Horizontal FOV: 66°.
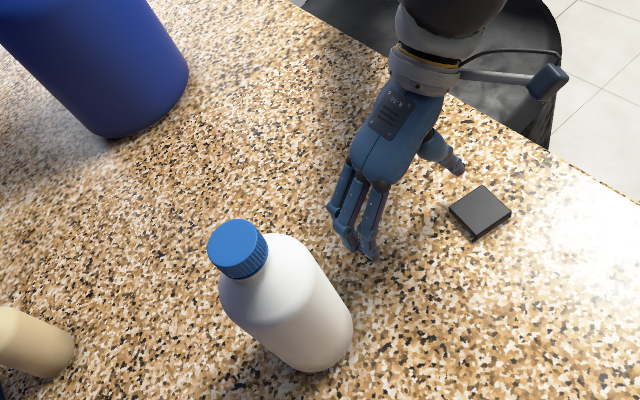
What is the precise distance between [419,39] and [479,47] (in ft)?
1.333

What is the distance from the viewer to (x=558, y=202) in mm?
552

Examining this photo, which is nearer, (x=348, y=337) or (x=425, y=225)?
(x=348, y=337)

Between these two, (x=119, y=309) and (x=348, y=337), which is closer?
(x=348, y=337)

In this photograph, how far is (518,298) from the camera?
1.669ft

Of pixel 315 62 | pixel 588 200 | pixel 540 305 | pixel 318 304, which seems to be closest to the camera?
pixel 318 304

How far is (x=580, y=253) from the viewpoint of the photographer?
1.690 feet

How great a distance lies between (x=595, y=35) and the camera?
1824mm

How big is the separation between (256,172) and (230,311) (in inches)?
12.58

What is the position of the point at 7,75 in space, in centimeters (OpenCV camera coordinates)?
(-66.7, -26.6, 105.5)

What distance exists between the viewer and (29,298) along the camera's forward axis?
0.699 metres

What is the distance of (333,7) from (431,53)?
0.563 metres

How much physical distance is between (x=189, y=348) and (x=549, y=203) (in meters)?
0.448

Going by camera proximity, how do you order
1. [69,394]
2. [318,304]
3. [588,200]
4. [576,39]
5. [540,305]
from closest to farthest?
[318,304] → [540,305] → [588,200] → [69,394] → [576,39]

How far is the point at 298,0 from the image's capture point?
2.475 meters

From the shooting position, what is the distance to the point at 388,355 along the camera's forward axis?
0.515 m

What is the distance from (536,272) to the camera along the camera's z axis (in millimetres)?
518

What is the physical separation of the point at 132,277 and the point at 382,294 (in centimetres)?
34.2

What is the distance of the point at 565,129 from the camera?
1.649m

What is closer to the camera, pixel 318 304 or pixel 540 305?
pixel 318 304

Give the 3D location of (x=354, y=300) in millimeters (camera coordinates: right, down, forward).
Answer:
(39, 114, 559)

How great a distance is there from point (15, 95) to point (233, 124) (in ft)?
1.781

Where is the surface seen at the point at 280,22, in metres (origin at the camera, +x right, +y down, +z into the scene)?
(-0.070, -0.316, 0.879)
